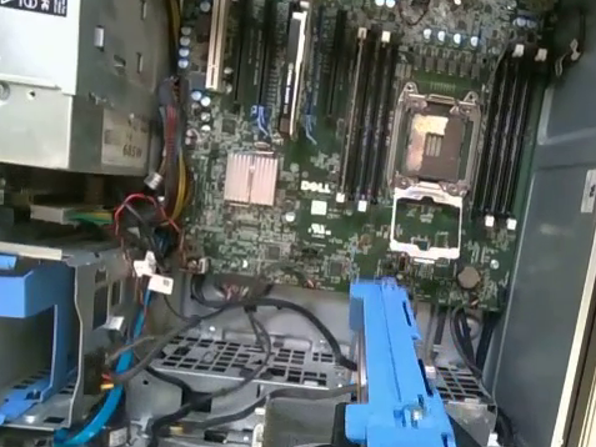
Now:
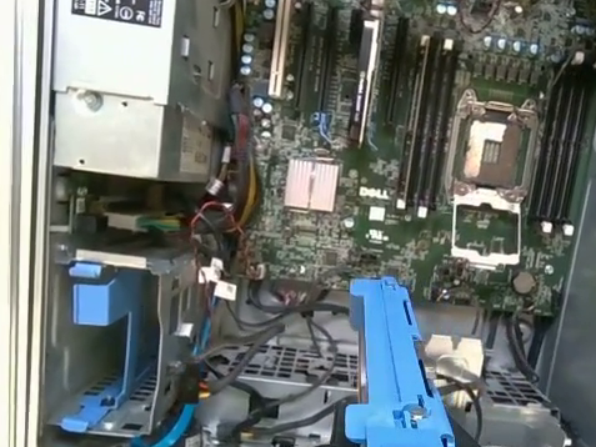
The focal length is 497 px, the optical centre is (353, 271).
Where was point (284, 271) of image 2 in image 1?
[226, 265]
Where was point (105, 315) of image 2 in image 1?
[22, 307]
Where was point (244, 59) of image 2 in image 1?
[181, 52]
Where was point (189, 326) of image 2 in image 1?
[119, 319]
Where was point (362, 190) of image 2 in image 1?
[304, 184]
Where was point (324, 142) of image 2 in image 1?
[263, 136]
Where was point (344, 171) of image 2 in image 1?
[285, 165]
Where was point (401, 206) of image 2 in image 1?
[340, 200]
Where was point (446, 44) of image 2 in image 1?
[384, 36]
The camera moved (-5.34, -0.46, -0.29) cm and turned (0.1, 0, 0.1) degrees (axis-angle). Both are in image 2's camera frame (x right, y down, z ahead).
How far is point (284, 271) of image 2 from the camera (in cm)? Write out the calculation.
Match in image 1: (226, 265)
Lens distortion: small
With the camera's turn undone = (226, 265) rotated by (-0.1, 0, -0.1) degrees = (226, 266)
Shift in x = 226 - 284 = -58 px
Pixels from centre = 226 - 353 = -127 px
Depth = (focal length * move right - pixels from centre * move ahead) / shift = (497 * (-5.34) - (-127) * (-0.29)) / (-58) = (-2653.98 - 36.83) / (-58) = -2690.81 / (-58) = 46.4 cm
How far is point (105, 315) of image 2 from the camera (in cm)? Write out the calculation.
Match in image 1: (22, 307)
Lens distortion: small
With the camera's turn undone = (22, 307) rotated by (-0.1, 0, -0.1) degrees = (22, 308)
Shift in x = 22 - 105 = -83 px
Pixels from centre = 22 - 353 = -331 px
Depth = (focal length * move right - pixels from centre * move ahead) / shift = (497 * (-5.34) - (-331) * (-0.29)) / (-83) = (-2653.98 - 95.99) / (-83) = -2749.97 / (-83) = 33.1 cm
